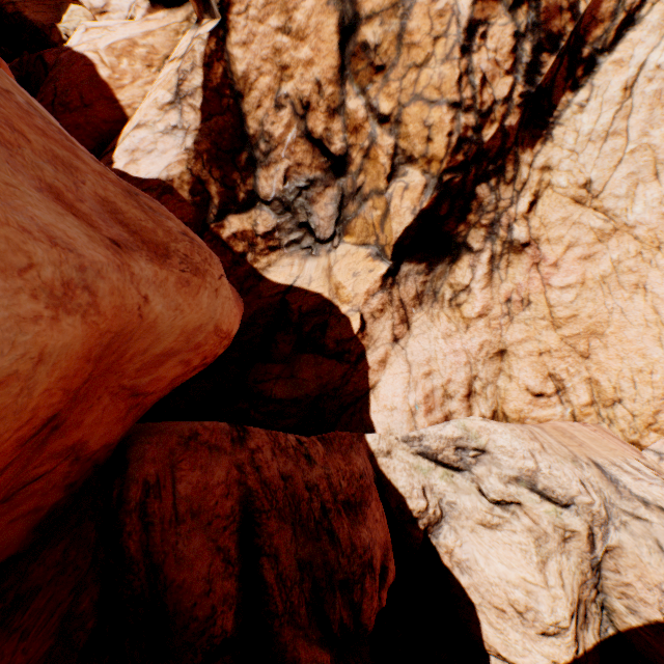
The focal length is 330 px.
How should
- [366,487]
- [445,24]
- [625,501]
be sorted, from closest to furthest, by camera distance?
1. [366,487]
2. [625,501]
3. [445,24]

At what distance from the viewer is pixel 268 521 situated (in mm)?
6914

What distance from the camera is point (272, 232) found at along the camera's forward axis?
1611 cm

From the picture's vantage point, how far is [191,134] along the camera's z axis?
13617 mm

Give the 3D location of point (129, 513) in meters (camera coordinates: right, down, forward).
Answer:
(-3.84, 3.43, 6.29)

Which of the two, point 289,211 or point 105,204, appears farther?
point 289,211

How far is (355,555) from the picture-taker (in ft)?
23.5

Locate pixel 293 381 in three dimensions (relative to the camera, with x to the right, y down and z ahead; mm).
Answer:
(-1401, 1774, 11953)

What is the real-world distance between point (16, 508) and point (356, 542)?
6094mm

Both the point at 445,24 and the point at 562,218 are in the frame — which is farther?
the point at 562,218

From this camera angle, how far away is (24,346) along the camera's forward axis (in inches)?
98.5

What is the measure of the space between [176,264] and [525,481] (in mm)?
10661

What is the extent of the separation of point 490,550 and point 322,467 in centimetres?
574

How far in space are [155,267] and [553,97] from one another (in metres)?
15.7

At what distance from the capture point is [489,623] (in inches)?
372

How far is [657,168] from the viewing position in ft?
41.7

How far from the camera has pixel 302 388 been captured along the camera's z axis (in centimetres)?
1195

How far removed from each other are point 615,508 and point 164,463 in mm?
11816

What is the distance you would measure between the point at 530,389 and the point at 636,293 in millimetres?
5487

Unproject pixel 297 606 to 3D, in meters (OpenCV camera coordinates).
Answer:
(-0.68, 5.40, 6.54)

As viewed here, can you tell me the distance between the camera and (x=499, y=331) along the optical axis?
13.4 meters

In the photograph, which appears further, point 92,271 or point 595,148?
point 595,148

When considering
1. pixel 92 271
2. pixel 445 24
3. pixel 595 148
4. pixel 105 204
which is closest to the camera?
pixel 92 271
